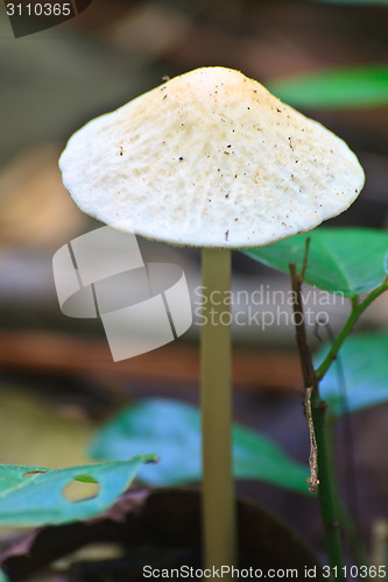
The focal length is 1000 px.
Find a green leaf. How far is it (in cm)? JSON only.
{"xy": [185, 447], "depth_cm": 20.0}
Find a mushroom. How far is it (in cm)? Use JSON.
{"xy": [213, 206], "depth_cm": 14.6}
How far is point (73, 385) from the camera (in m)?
0.266
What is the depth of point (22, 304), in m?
0.271
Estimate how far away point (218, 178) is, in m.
0.148
